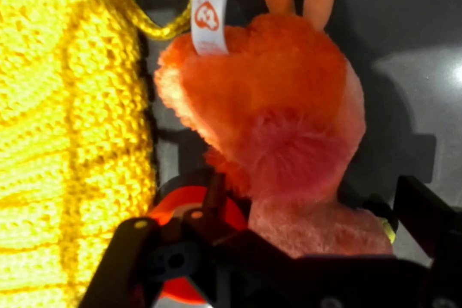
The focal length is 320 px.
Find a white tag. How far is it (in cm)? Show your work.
Pixel: (209, 23)
Edges: (190, 26), (224, 26)
Size in the image = 224 - 190 = 34 px
True size ~ 1.4 cm
Distance from the camera = focal length * true size / size in the image = 320 * 1.4 / 34 = 13.2 cm
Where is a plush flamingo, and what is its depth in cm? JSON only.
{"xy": [275, 88], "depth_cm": 13.5}
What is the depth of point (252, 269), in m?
0.08
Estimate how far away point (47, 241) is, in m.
0.18
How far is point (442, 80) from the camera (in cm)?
19.0
